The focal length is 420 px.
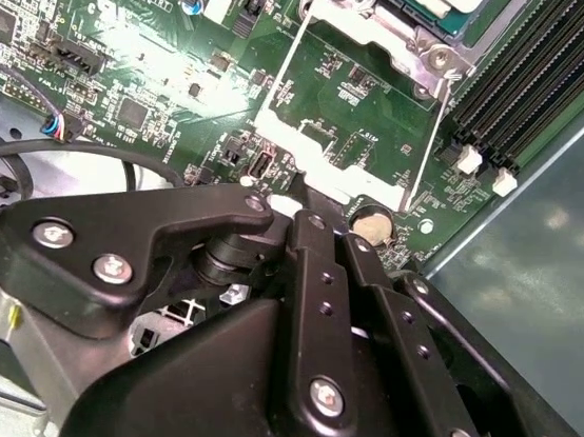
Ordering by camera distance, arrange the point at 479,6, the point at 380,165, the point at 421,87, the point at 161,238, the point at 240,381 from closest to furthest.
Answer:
1. the point at 240,381
2. the point at 161,238
3. the point at 479,6
4. the point at 421,87
5. the point at 380,165

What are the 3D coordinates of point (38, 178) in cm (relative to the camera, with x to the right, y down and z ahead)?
(-13.2, -2.1, 21.3)

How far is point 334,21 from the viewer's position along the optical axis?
6.01 inches

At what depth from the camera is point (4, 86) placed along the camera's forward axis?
17.4cm

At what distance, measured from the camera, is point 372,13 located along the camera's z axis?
154 mm

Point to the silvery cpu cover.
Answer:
(402, 32)

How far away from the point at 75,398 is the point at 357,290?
68mm

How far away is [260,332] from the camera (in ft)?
0.261

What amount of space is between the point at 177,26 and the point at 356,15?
0.069 metres

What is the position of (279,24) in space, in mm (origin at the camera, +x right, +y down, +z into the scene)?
(-5, -75, 161)

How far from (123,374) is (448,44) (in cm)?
15.9

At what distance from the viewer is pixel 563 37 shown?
16.1 centimetres

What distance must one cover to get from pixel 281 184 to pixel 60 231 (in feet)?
0.434

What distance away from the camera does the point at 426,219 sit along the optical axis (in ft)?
0.686

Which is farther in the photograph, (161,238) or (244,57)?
(244,57)

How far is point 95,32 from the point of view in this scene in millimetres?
162

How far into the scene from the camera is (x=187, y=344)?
69mm

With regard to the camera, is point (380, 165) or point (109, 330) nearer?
point (109, 330)

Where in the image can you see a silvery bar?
(313, 160)
